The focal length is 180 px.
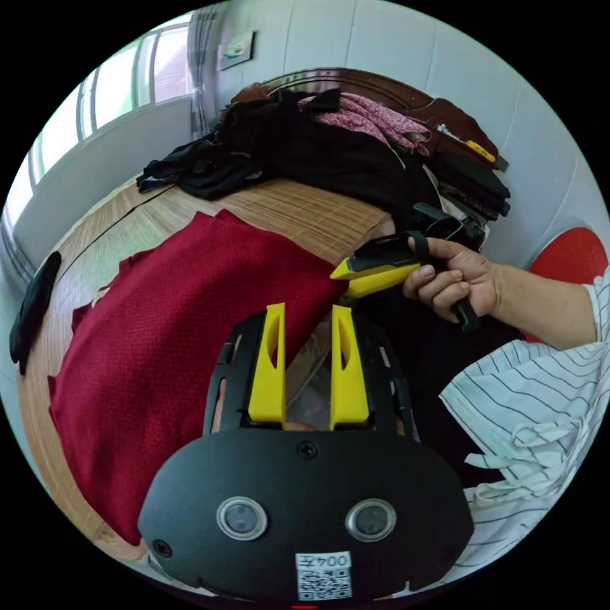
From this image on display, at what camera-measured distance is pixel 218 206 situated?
0.48 metres

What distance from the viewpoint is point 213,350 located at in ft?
0.70

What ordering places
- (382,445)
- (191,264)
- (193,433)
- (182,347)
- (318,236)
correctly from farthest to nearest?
(318,236)
(191,264)
(182,347)
(193,433)
(382,445)

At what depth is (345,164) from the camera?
0.53m

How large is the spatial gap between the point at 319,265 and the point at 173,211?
1.907 feet

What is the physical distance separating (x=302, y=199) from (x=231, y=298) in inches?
17.00

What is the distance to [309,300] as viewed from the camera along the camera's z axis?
26.6cm

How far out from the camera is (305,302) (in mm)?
264

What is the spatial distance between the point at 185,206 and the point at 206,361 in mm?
583

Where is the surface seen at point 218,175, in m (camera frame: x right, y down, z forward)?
(-0.361, -0.532, 0.543)

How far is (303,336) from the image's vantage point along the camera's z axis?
245 millimetres

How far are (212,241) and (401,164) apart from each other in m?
0.74

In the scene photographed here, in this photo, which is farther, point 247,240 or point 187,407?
point 247,240

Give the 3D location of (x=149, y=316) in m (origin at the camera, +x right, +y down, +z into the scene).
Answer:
(-0.249, 0.011, 0.215)

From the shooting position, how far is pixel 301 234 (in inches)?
15.98

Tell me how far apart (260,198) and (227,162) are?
32.4cm

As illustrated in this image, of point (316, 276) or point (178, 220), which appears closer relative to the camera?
point (316, 276)

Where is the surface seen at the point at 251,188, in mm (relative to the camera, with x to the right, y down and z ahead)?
(-209, -443, 552)

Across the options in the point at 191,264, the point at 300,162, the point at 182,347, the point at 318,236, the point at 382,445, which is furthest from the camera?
the point at 300,162

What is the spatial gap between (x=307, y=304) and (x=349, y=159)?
620 millimetres

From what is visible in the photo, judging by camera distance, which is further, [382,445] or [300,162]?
[300,162]

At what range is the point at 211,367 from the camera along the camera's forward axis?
202mm

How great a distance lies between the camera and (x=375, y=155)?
0.50 meters
